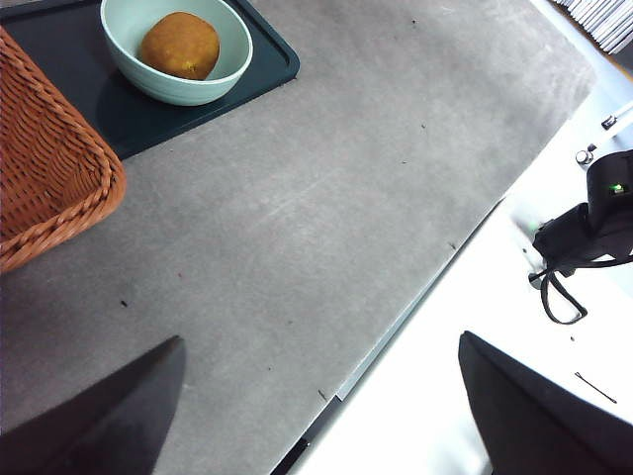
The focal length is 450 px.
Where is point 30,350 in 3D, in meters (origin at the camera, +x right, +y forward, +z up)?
(-0.181, 0.278, -0.070)

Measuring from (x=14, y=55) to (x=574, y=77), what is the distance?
81.9 centimetres

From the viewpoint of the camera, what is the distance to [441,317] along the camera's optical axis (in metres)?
0.425

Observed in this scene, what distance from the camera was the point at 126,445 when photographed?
0.304 feet

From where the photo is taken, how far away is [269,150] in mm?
429

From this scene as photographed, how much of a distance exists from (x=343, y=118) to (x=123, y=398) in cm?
44.0

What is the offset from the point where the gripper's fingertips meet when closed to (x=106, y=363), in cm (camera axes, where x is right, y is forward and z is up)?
(-14.2, 17.0, -5.2)

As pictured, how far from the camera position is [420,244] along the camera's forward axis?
456 mm

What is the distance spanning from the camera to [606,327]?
0.517 metres

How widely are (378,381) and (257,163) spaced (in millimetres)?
220

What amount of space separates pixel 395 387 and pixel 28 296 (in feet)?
0.905

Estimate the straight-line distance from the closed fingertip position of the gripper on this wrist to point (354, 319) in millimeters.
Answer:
265

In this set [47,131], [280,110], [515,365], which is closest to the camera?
[515,365]

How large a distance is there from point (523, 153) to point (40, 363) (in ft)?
1.920

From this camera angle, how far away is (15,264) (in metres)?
0.246

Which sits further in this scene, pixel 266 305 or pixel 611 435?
pixel 266 305

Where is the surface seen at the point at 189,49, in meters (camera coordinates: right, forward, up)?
(-0.112, 0.377, 0.157)

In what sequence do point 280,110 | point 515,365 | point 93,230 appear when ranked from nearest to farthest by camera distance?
point 515,365, point 93,230, point 280,110

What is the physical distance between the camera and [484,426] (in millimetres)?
106

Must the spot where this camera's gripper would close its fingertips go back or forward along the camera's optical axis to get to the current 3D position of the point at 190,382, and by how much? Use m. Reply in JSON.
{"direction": "forward", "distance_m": 0.186}

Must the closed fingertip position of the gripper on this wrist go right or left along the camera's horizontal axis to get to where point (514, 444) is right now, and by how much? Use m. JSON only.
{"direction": "right", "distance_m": 0.038}

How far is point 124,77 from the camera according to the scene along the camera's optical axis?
395mm

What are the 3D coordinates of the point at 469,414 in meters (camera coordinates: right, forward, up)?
(0.125, 0.390, -0.152)

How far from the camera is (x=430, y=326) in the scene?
16.33 inches

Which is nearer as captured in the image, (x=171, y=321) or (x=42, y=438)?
(x=42, y=438)

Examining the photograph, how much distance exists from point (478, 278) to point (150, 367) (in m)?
0.416
